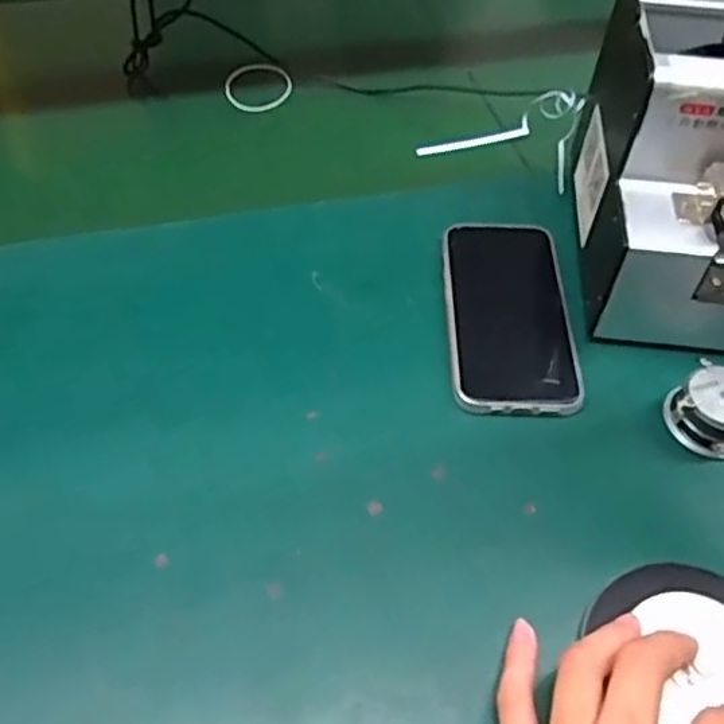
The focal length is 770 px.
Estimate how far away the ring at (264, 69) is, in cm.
65.9
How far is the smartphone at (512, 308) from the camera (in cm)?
47.7
